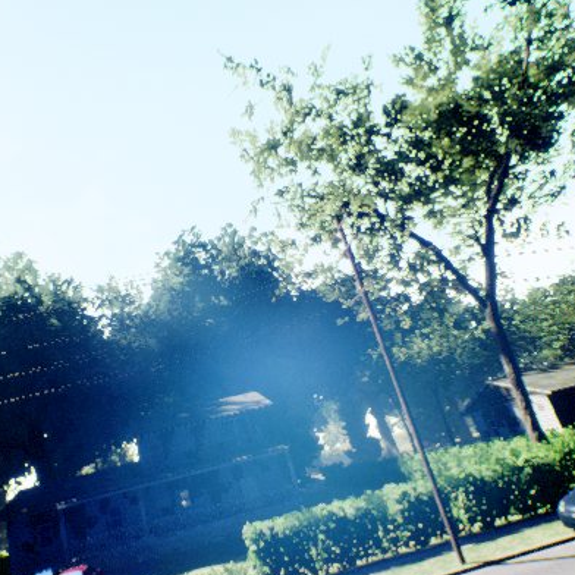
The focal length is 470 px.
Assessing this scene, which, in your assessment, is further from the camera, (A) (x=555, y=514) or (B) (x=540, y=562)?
(A) (x=555, y=514)

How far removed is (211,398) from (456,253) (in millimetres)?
43437

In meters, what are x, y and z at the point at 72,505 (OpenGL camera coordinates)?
(-14.97, -15.22, -29.66)

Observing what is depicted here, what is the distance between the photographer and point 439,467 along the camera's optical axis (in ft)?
114

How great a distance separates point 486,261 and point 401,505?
1221cm

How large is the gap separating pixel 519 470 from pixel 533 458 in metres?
0.91

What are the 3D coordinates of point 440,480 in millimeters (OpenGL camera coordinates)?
(5606, -7350, -18076)

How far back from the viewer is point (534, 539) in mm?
14993

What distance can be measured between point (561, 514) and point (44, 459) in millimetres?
53459

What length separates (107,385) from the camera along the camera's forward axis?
42.7 metres

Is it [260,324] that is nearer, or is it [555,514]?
[555,514]

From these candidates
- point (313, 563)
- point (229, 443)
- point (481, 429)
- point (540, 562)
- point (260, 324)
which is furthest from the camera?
point (260, 324)

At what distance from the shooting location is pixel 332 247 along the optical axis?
24.5 meters

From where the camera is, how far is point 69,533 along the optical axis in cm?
3030

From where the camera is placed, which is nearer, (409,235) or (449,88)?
(449,88)

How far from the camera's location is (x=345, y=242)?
1768 cm

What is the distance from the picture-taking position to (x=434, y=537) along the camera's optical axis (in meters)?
17.3

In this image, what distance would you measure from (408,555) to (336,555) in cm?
247

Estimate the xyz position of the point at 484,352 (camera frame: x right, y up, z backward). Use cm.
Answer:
(2779, -997, -7219)

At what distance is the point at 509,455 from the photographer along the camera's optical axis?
20326mm

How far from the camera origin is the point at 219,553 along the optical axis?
2700cm

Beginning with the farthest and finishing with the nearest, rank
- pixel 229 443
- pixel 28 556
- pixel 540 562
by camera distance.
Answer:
pixel 229 443, pixel 28 556, pixel 540 562

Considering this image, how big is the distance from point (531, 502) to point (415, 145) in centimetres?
1440
